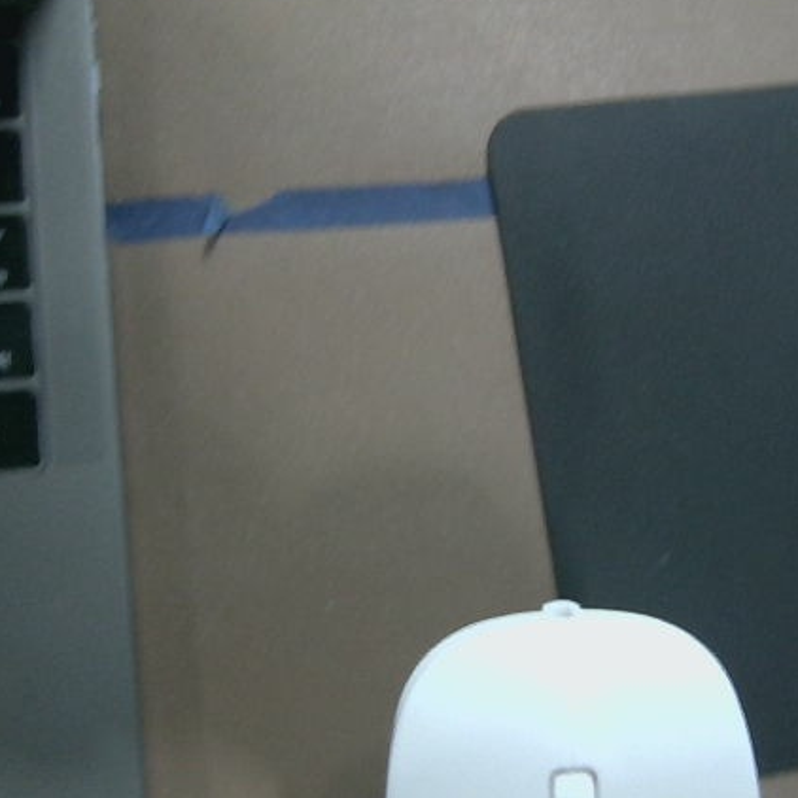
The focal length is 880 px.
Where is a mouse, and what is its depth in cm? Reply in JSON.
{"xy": [572, 742], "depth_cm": 13.3}
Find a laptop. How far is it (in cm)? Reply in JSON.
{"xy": [21, 727], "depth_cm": 18.1}
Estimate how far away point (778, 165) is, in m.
0.216
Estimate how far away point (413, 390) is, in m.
0.204
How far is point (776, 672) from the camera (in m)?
0.206
